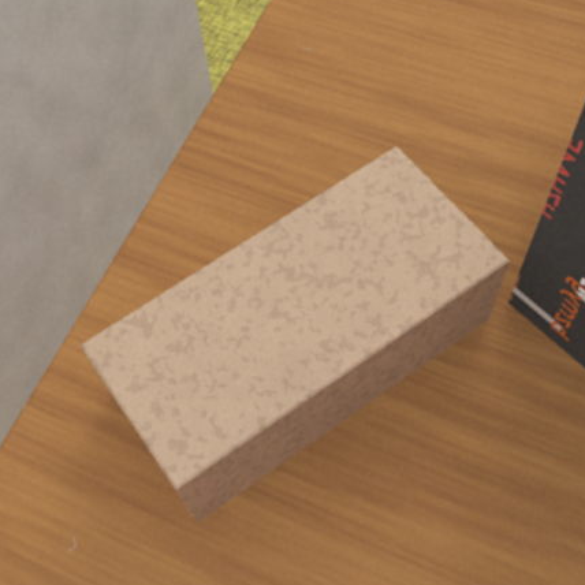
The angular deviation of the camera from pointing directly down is 29 deg.
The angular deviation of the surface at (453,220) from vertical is 90 deg.
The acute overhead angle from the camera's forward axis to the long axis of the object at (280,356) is 59 deg.
